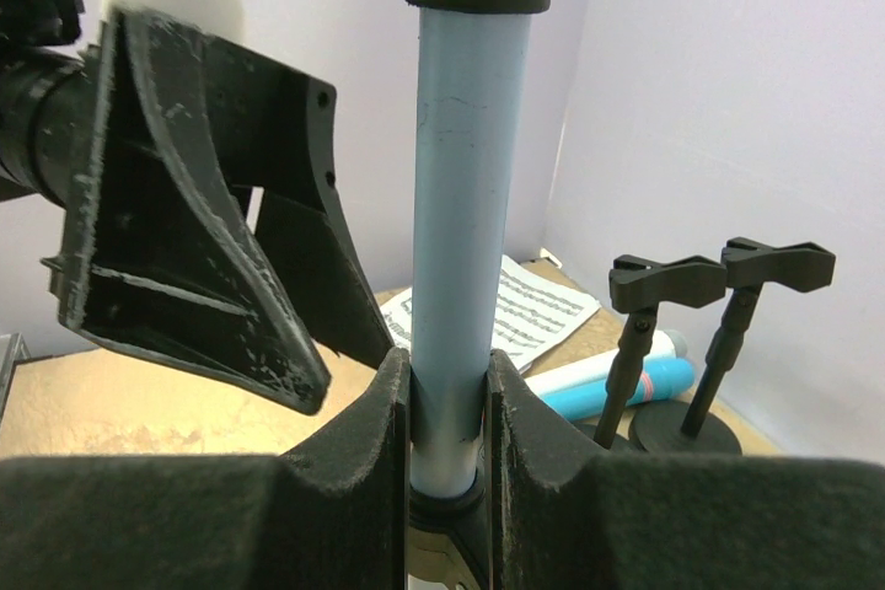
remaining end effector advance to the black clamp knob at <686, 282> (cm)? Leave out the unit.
16.8
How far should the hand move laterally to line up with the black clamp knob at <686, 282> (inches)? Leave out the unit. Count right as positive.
6.5
